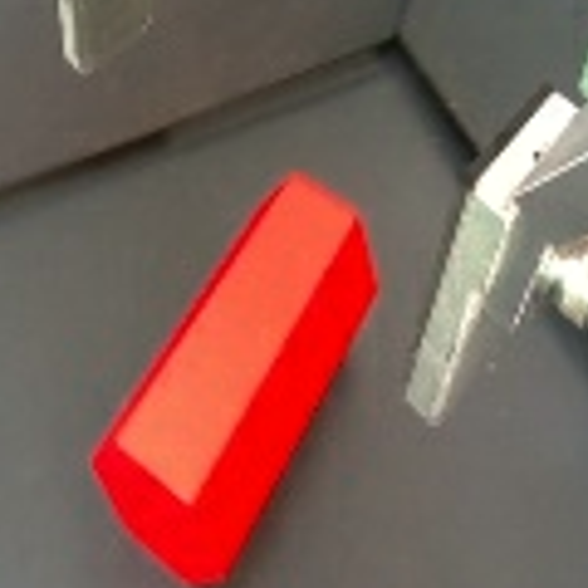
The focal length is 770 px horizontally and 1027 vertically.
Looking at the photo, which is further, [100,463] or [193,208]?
[193,208]

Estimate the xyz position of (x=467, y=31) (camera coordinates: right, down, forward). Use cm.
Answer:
(7.6, -8.7, 35.2)

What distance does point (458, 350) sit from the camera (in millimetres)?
120

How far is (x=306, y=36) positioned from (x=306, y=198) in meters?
0.104

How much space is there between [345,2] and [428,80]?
0.049m

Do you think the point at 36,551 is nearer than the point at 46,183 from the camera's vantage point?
Yes

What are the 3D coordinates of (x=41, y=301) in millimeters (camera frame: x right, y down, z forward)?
(-97, 2, 288)

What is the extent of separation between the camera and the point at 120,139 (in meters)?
0.321

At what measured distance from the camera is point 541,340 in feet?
1.012

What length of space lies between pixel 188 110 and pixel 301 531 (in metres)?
0.149

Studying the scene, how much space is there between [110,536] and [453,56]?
220 millimetres

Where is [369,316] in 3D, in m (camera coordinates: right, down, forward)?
(0.029, 0.007, 0.304)

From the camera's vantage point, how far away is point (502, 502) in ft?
0.893

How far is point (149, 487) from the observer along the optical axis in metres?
0.217

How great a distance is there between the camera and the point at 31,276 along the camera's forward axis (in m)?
0.293

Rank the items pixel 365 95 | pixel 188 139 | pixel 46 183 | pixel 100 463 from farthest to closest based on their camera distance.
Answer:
pixel 365 95 > pixel 188 139 > pixel 46 183 > pixel 100 463

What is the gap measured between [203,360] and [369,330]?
0.292 ft

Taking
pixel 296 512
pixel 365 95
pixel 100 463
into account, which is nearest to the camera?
pixel 100 463

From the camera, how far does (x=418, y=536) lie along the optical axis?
26.2cm

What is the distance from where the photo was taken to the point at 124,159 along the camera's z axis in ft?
1.075

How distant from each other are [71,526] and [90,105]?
13.5 cm

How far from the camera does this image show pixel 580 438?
0.289m

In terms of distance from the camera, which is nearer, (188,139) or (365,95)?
(188,139)
